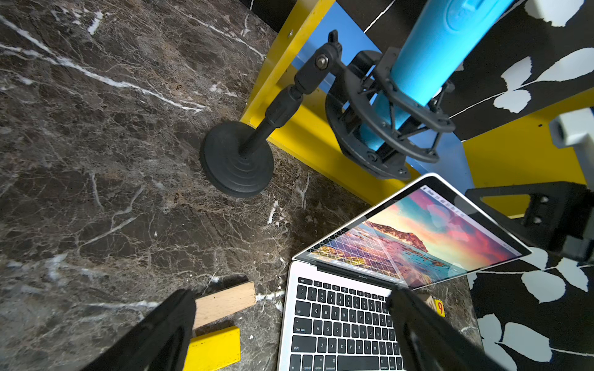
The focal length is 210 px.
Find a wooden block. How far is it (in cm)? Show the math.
Location: (219, 304)
Endpoints: (217, 292), (227, 315)
Apparent size = √((227 - 217)² + (315 - 292)²) = 25 px
True size ≈ 2.6 cm
Depth = focal length · true size / apparent size = 210 · 2.6 / 25 = 21.8 cm
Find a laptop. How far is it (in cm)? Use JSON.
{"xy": [423, 238], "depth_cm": 24.5}
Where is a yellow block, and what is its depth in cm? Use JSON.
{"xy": [213, 349], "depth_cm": 21.0}
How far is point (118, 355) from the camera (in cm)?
6.0
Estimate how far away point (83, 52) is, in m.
0.238
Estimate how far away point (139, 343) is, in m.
0.064
